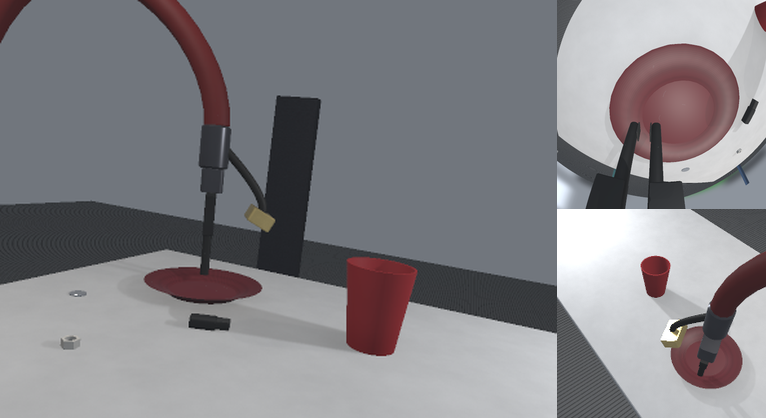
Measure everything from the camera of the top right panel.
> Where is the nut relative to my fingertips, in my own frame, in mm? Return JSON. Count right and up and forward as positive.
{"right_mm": 253, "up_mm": -129, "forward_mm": 15}
